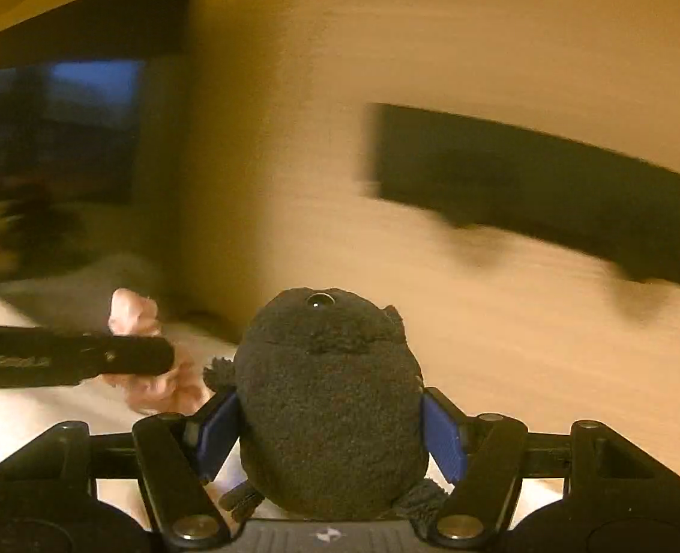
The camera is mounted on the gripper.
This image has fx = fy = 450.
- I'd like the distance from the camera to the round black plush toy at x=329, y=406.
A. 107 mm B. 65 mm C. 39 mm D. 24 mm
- A
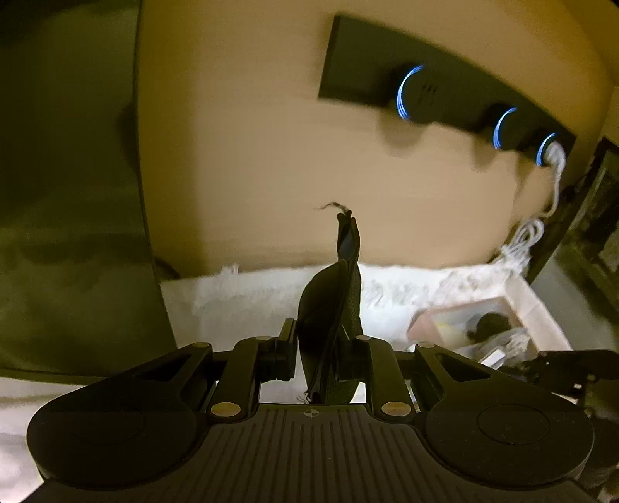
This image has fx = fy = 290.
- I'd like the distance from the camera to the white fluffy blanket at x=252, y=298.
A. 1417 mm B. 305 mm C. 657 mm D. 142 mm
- B
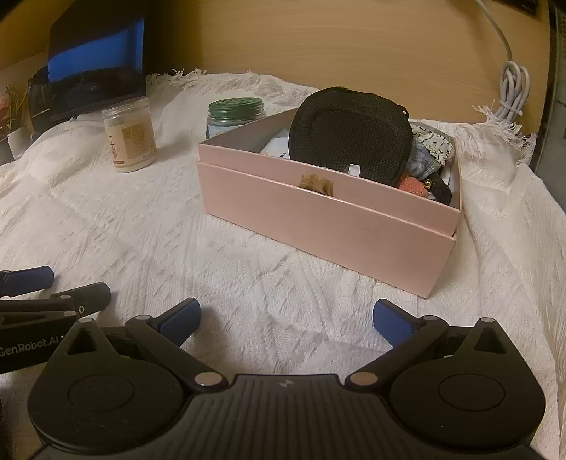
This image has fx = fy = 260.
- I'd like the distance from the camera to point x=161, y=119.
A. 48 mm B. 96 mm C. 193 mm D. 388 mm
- D
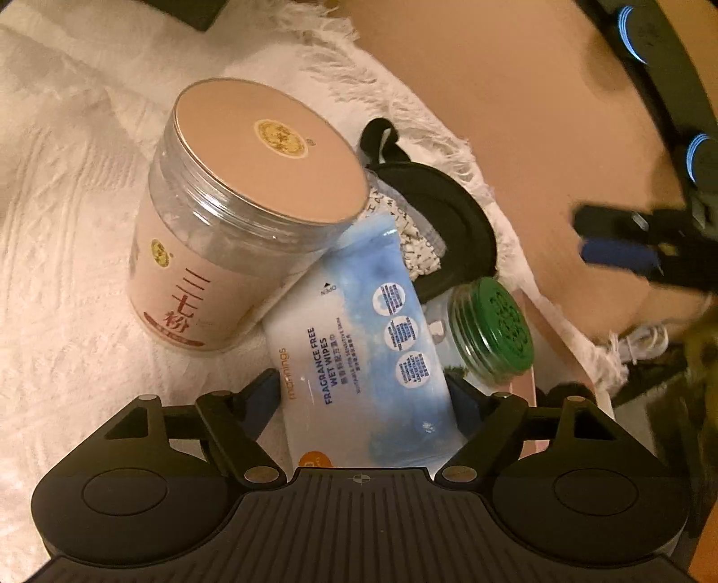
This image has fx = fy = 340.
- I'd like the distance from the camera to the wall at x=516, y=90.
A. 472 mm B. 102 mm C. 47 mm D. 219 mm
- D
